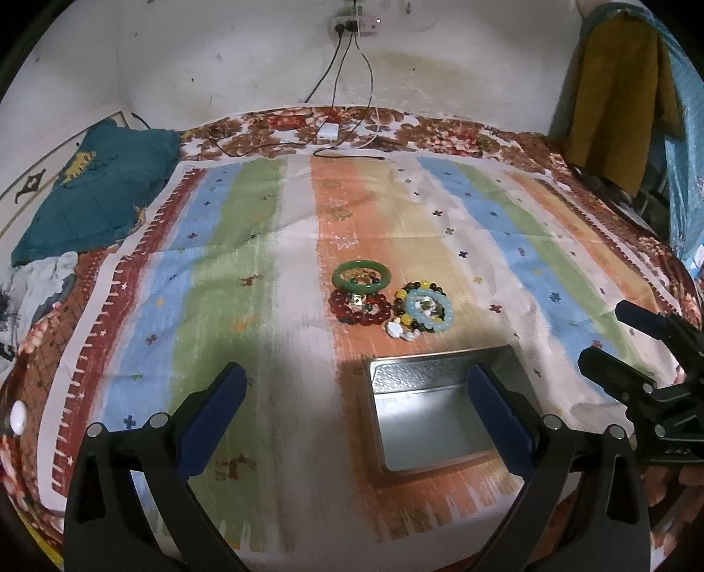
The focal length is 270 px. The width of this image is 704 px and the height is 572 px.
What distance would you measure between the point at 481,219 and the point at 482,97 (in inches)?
34.85

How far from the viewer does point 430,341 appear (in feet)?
1.00

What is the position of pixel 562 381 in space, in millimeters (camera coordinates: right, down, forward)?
(254, 112, 249)

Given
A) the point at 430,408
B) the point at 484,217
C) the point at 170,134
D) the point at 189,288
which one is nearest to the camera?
the point at 430,408

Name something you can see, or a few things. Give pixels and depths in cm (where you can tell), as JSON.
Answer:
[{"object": "pale blue bead bracelet", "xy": [429, 310]}, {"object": "striped cloth", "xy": [247, 273], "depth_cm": 35.7}, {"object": "white charger", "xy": [328, 131], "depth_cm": 80.7}, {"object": "empty open metal tin", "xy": [423, 423], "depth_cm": 23.1}, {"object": "dark red bead bracelet", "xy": [360, 308]}, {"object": "teal pillow", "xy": [88, 194]}]

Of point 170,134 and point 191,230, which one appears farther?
point 170,134

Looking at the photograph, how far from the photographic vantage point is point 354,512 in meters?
0.16

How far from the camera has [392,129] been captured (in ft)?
2.78

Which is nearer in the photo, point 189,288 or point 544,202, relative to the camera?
point 189,288

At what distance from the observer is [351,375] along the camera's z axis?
26.5cm

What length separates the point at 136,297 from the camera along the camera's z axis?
0.999 ft

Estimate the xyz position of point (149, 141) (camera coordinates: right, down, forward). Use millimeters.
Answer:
(-652, -472, 565)

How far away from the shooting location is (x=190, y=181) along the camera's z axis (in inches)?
22.31

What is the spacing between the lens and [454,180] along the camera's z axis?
65.0cm

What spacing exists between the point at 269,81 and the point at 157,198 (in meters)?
0.64

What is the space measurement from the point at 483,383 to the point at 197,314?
0.32 m

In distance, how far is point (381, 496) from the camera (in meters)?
0.18

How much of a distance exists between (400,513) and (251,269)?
0.34 m
